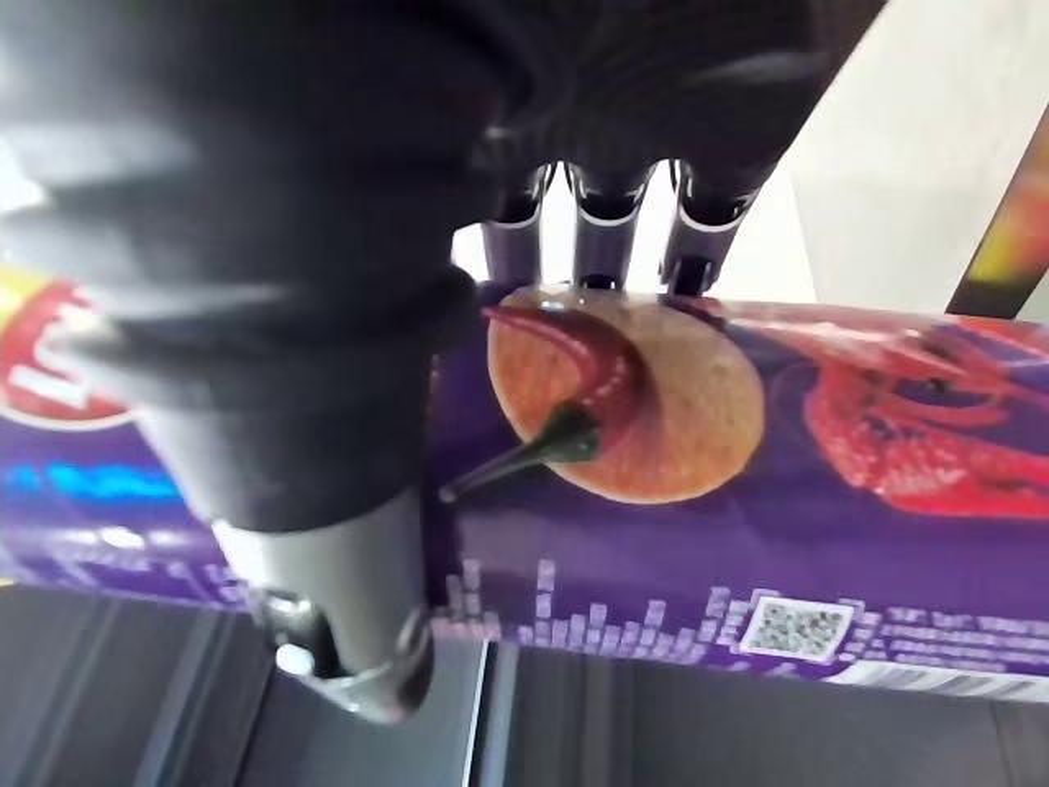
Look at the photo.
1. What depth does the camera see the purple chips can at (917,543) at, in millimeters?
roughly 80 millimeters
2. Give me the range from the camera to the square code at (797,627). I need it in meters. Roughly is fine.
roughly 0.08 meters
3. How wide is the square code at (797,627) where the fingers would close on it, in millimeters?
roughly 16 millimeters
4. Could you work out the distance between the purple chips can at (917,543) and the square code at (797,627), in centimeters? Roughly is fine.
roughly 2 centimeters
